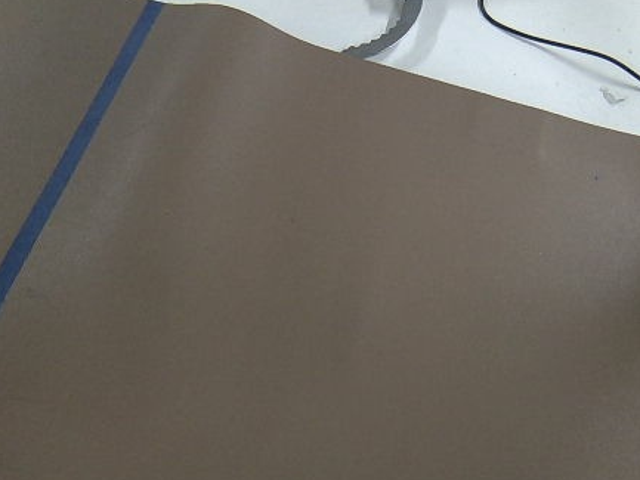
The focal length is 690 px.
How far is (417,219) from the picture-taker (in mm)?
367

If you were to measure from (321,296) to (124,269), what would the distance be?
0.10m

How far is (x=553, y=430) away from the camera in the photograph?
317 millimetres

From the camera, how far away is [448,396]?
32.3 cm

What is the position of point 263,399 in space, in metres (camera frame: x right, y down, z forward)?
(-0.026, 0.075, 0.320)

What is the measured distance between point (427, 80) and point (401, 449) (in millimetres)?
216

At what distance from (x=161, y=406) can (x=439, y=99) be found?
230 mm

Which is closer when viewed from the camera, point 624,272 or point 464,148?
point 624,272

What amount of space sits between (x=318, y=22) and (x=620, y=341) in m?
0.35

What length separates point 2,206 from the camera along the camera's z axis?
0.36 m

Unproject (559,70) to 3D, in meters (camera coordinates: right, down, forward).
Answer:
(0.194, -0.138, 0.554)

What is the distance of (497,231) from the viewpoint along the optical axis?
14.37 inches

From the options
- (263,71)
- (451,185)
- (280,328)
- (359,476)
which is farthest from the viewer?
(263,71)

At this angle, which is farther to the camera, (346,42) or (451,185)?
(346,42)

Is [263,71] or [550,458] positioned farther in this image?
[263,71]

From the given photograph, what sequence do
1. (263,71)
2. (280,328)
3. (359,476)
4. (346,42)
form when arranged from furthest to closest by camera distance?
(346,42)
(263,71)
(280,328)
(359,476)

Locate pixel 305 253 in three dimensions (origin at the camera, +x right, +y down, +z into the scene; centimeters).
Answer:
(-0.7, 0.7, 35.5)

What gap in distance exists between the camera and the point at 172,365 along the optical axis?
0.33 meters

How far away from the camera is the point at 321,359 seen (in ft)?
1.08

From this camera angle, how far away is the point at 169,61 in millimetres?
406

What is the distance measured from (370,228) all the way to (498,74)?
25.3 centimetres

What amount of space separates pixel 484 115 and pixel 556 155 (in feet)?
0.16

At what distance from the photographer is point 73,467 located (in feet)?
1.00
